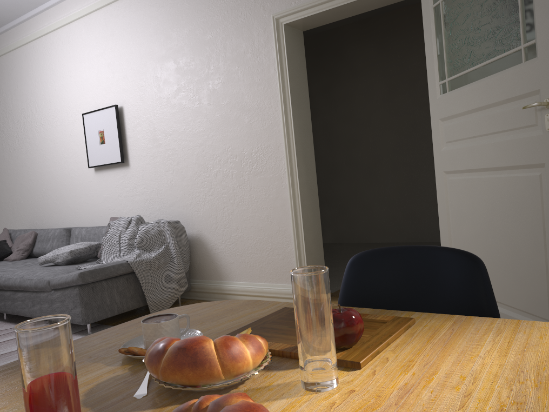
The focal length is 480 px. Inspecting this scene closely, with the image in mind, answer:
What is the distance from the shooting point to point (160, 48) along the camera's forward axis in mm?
4430

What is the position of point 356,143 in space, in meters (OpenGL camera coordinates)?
(1.22, 0.93, -7.03)

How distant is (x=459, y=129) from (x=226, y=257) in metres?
2.29

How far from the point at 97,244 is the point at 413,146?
425 cm

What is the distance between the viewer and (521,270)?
225cm

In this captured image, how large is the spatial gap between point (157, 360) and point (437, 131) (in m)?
2.64

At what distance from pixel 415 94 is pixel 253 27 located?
11.1 feet

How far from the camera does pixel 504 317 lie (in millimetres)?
2413

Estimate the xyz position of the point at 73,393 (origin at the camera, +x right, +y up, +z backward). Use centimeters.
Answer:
(-18, -17, -45)

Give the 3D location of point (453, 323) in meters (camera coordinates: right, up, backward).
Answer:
(0.28, -0.19, -0.75)

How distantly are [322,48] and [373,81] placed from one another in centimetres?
101

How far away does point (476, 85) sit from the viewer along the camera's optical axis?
96.3 inches

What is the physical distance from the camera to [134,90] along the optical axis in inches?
185

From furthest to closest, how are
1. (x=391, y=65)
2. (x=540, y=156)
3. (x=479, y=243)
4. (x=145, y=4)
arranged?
(x=391, y=65) → (x=145, y=4) → (x=479, y=243) → (x=540, y=156)

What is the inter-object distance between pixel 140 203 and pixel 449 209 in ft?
10.1

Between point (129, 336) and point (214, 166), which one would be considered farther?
point (214, 166)

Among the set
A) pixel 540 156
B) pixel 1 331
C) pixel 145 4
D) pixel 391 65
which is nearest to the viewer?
pixel 540 156

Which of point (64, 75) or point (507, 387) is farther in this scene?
point (64, 75)

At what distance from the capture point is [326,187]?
7.40m

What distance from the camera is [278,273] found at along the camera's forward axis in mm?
3870

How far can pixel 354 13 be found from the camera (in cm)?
350

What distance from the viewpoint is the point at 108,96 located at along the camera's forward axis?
4.95 m

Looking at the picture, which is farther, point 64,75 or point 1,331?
point 64,75
